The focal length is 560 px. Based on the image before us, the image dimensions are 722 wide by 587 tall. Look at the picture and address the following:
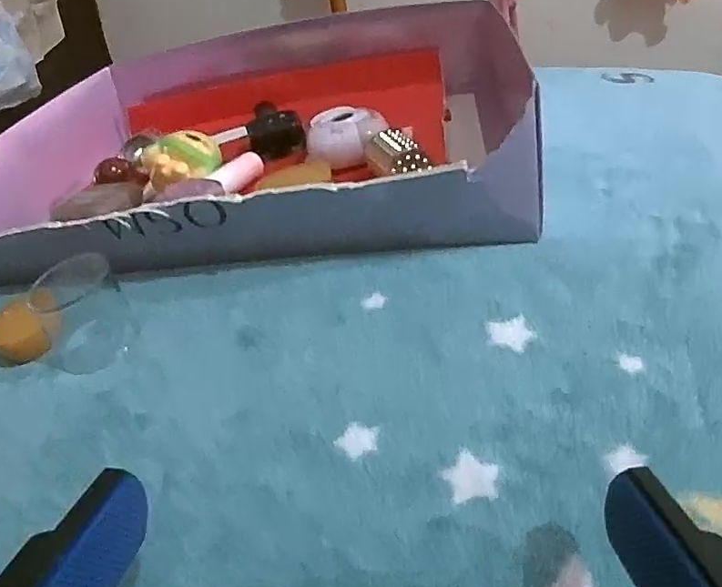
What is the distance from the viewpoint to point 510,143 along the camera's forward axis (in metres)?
0.193

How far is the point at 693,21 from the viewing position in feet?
3.573

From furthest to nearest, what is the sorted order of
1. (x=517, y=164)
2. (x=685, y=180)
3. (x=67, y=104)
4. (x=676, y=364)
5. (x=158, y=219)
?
(x=67, y=104), (x=685, y=180), (x=158, y=219), (x=517, y=164), (x=676, y=364)

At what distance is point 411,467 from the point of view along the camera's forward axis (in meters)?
0.148

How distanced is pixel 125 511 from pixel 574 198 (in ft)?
0.746

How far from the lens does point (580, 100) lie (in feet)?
1.157

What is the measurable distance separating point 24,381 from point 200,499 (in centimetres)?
11.6

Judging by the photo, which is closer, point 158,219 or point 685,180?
point 158,219

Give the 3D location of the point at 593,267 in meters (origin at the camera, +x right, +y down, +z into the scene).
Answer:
(0.090, -0.011, 0.204)

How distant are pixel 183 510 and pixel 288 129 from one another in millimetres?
243

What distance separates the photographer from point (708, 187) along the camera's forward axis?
0.781 ft

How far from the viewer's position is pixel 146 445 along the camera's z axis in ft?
0.557

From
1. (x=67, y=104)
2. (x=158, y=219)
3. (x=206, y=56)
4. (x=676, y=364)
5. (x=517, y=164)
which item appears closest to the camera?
(x=676, y=364)

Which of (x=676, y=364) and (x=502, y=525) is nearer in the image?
(x=502, y=525)

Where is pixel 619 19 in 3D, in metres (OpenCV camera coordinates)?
(0.622, -0.673, 1.136)

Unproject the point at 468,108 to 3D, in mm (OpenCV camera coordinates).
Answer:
(72, -126, 360)

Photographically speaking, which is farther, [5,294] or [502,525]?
[5,294]

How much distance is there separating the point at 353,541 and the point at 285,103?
0.345m

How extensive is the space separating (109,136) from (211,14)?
106.3 cm

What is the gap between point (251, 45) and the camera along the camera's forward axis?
39.1 centimetres

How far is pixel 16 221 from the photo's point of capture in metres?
0.312

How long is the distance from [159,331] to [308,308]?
0.063 meters

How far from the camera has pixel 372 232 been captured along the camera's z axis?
22.4cm
